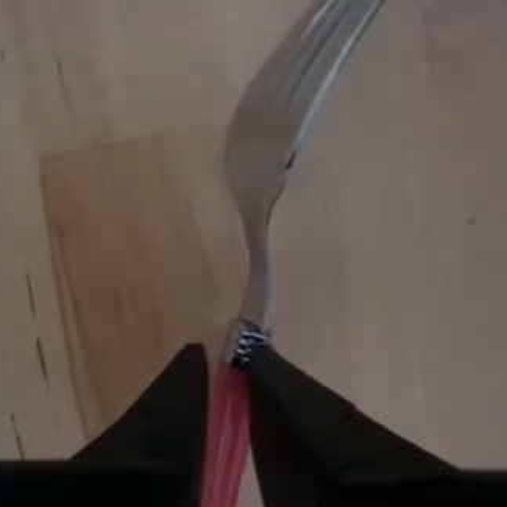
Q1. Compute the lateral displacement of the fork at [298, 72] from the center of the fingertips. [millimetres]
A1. 13 mm right

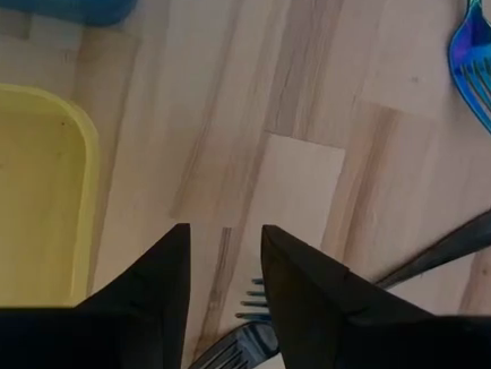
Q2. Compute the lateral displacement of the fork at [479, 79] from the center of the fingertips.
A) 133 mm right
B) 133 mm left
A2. A

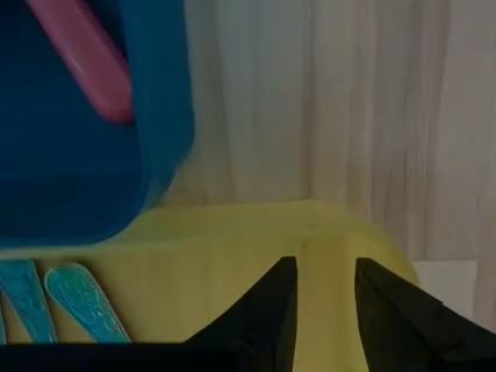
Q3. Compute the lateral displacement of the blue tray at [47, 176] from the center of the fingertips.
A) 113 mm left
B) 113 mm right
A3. A

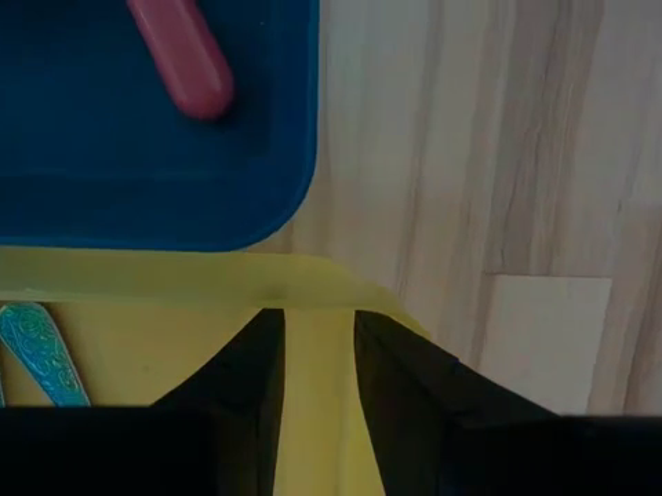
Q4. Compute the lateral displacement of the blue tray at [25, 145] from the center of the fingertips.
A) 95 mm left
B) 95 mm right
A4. A

